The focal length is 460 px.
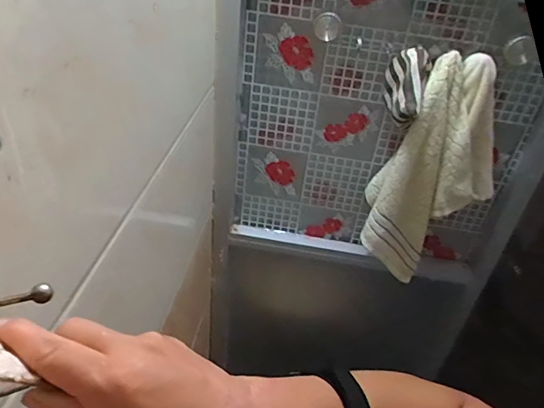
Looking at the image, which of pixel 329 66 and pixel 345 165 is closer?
pixel 329 66

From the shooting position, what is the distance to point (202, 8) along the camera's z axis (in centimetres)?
80.0

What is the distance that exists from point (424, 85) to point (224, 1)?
0.393m

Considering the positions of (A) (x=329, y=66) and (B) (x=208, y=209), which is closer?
(A) (x=329, y=66)

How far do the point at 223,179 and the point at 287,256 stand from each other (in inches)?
10.11

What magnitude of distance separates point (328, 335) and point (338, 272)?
0.340 metres

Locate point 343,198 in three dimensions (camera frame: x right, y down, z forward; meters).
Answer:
(0.167, -0.013, 1.069)

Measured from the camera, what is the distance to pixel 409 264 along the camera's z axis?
1.024 metres

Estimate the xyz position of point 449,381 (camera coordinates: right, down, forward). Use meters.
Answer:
(0.744, 0.744, 1.923)

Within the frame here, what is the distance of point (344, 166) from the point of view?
1.010 meters

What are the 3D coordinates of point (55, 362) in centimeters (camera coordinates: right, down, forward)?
(-10.2, 7.5, 21.7)

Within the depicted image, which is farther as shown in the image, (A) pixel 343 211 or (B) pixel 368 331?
(B) pixel 368 331

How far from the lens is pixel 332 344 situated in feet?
4.676

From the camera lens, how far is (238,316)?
4.576ft

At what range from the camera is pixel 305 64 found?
91.2 centimetres

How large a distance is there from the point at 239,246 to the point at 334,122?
403 millimetres

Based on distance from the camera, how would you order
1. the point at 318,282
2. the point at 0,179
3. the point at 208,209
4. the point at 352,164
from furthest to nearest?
the point at 318,282 > the point at 208,209 > the point at 352,164 > the point at 0,179

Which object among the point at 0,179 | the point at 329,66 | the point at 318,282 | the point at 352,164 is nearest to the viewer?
the point at 0,179

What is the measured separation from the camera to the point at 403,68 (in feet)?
2.741

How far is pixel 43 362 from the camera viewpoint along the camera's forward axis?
0.713 ft

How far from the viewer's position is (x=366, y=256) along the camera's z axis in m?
1.062

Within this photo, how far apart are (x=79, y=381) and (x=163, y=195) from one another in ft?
2.779

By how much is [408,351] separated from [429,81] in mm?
853
